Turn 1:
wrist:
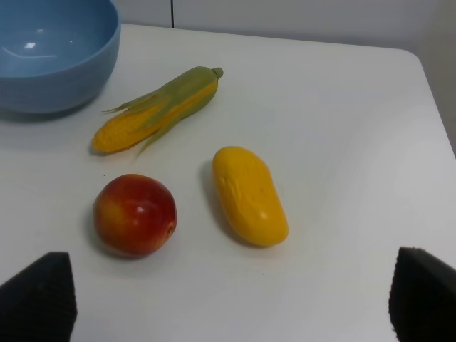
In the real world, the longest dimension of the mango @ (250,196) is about 114 mm.
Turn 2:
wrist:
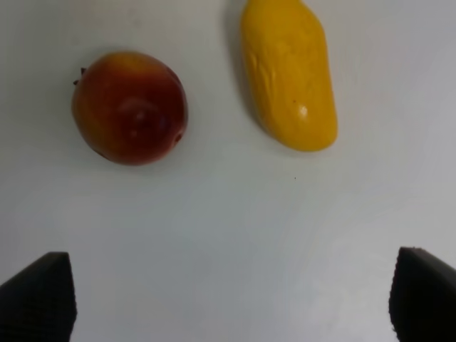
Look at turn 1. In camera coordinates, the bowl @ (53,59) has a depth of 592 mm.
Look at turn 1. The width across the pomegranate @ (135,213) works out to 75 mm.
